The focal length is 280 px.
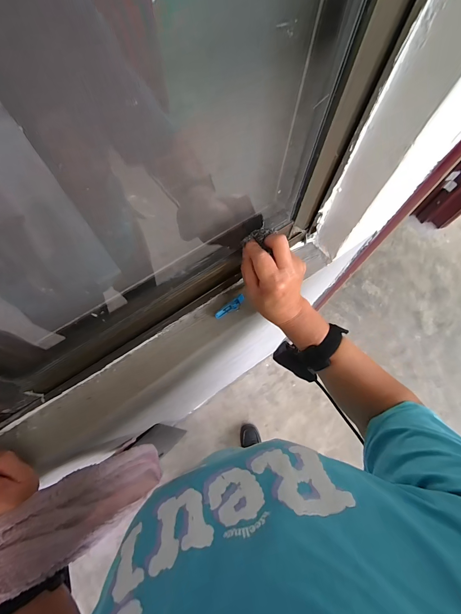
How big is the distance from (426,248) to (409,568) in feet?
6.756

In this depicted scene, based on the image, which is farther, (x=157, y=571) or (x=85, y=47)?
(x=85, y=47)

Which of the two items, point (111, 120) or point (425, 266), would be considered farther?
point (425, 266)

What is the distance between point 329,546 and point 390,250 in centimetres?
199.2

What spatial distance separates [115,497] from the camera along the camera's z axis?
0.529 m

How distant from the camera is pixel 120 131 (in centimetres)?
47.2

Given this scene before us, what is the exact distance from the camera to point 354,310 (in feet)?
5.502

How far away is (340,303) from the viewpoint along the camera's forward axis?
1.622 metres

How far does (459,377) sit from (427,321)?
1.079ft

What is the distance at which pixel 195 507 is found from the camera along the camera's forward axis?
0.754 feet

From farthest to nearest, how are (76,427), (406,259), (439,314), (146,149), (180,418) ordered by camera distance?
(406,259), (439,314), (180,418), (146,149), (76,427)

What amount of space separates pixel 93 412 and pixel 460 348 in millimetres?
1831

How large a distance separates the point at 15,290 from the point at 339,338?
3.607 ft

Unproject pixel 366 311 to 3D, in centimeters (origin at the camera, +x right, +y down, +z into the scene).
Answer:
(81.1, 2.7, 166.6)

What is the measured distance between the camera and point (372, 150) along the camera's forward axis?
0.991 feet

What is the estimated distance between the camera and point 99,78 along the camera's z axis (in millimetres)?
419

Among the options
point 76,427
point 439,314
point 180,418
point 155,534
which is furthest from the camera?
point 439,314

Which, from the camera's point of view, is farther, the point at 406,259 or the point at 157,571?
the point at 406,259

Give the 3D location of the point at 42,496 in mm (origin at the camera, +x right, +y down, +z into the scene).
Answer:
(-235, 237, 349)

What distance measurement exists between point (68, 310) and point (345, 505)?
89.0 cm

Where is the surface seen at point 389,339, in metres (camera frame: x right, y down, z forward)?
(0.906, 0.183, 1.584)

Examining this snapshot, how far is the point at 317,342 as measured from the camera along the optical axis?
37.2 centimetres

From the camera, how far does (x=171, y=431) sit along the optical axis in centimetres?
112.8
